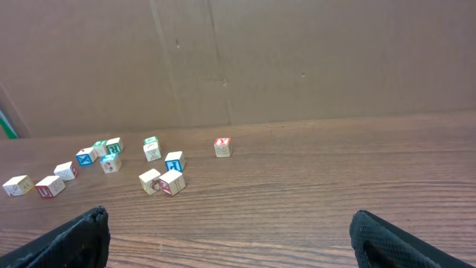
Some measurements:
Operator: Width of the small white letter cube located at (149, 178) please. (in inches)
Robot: 1.3 inches
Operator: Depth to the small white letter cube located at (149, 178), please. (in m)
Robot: 0.425 metres
